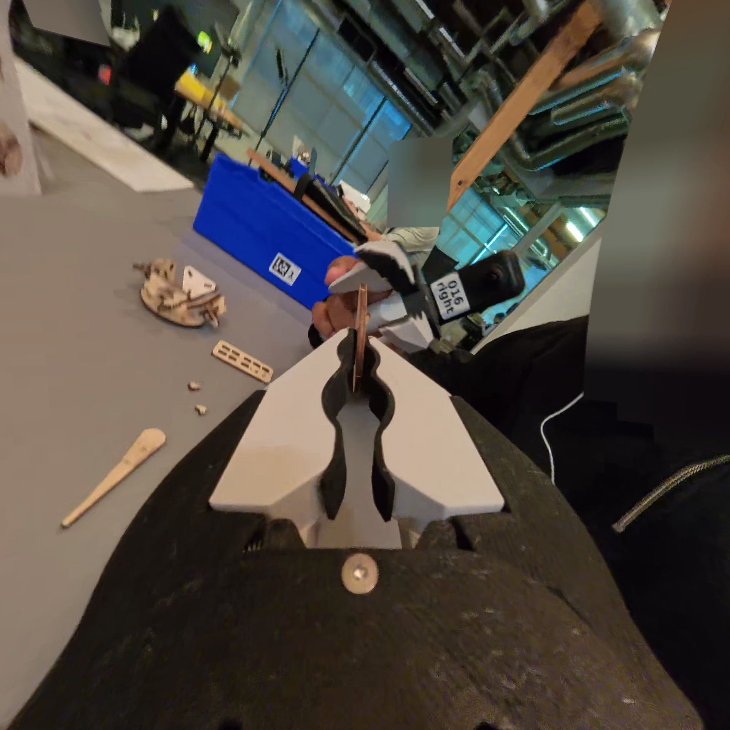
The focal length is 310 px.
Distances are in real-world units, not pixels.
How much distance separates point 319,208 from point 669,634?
5.690 ft

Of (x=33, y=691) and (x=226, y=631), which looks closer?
(x=226, y=631)

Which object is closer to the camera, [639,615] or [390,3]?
[639,615]

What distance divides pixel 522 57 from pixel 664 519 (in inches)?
172.51

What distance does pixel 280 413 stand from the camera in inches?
3.44

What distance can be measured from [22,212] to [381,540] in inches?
14.67

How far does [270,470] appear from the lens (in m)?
0.07

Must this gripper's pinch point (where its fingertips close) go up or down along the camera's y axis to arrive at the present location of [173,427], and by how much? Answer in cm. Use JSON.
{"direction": "down", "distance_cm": 5.2}

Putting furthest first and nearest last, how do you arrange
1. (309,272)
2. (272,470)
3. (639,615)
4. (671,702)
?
(309,272) → (639,615) → (272,470) → (671,702)

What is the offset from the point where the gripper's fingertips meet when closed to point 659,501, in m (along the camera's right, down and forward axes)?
(0.210, 0.112, 0.066)

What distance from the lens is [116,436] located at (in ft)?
0.53

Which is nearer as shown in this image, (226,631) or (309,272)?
(226,631)

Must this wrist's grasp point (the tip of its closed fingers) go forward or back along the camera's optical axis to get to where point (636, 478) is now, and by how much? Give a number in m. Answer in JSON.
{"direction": "forward", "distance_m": 0.082}

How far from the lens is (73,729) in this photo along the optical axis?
3.6cm

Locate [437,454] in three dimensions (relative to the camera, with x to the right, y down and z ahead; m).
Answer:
(0.018, 0.022, 0.076)

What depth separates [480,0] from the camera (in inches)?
118.50

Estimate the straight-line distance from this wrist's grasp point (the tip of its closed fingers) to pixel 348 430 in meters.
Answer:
0.17

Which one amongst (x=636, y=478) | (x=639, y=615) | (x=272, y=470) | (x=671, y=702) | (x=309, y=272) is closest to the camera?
(x=671, y=702)

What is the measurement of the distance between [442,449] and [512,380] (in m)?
0.33

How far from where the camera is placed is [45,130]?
1.202 ft

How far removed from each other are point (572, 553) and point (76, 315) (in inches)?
10.88

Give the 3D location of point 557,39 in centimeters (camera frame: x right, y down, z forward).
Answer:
(138.6, -234.4, 220.4)

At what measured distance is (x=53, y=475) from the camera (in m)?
0.13

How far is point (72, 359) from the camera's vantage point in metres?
0.18

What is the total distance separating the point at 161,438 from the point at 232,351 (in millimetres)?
118

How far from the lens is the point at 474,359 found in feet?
1.43

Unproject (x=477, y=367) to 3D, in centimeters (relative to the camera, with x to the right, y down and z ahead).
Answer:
(15.5, 0.3, 42.1)
